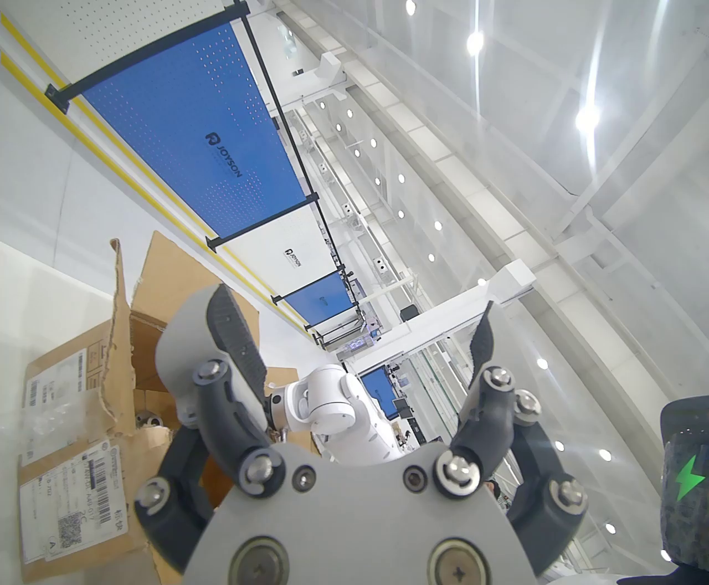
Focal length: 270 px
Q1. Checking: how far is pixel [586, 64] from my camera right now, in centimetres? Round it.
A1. Estimated at 292 cm.

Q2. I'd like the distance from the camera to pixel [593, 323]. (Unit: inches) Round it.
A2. The depth is 171 in.

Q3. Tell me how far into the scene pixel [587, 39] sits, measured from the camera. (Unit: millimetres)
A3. 2748 mm, roughly.

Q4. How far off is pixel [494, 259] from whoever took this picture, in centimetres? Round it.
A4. Depth: 558 cm.

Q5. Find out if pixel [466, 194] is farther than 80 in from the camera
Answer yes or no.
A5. Yes

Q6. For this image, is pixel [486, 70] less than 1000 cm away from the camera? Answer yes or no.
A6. Yes

